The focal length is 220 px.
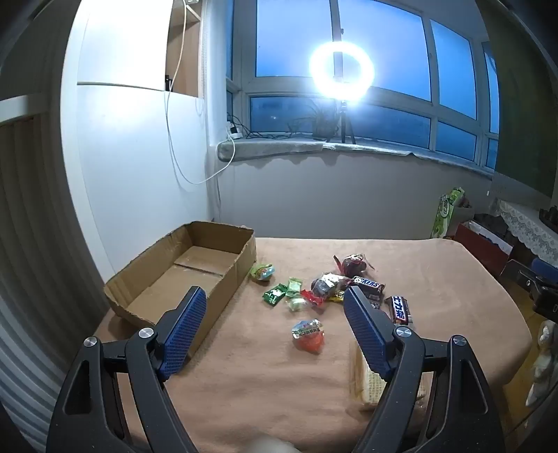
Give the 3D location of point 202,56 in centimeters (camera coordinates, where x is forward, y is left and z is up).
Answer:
(60.7, 28.7, 69.9)

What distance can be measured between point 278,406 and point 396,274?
0.327m

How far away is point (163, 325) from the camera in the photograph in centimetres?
7.4

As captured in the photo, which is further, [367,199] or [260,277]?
[367,199]

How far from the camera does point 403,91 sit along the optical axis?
3.999 feet

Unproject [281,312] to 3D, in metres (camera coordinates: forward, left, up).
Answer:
(0.308, -0.011, -0.120)

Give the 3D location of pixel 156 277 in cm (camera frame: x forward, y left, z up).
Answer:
(35.7, 22.3, -8.6)

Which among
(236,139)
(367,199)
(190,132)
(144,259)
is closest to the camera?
(144,259)

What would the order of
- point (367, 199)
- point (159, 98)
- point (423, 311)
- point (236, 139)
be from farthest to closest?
point (236, 139)
point (367, 199)
point (159, 98)
point (423, 311)

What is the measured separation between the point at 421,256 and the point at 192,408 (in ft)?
1.711

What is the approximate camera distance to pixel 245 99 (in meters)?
1.326

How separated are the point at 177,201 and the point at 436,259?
28.36 inches

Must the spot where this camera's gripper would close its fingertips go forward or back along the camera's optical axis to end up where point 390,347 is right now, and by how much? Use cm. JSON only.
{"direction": "back", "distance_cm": 6.6}

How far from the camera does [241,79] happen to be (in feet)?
4.053

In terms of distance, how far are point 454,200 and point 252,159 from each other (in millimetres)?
963

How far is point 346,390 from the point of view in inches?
7.34

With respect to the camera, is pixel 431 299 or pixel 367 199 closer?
pixel 431 299

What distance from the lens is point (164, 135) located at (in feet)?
1.571

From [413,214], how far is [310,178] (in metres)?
0.545

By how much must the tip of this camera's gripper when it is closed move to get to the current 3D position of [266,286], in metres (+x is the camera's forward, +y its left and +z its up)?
(0.228, 0.014, -0.059)

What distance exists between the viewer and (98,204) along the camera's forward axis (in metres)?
0.278

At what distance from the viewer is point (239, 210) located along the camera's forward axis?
36.34 inches

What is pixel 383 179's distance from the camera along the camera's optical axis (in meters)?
0.821

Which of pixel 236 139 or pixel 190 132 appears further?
pixel 236 139

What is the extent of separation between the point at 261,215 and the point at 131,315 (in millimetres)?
749

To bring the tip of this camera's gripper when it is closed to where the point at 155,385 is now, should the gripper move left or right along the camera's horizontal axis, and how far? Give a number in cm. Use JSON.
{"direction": "left", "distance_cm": 3.6}

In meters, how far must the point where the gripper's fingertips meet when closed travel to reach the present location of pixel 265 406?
0.159
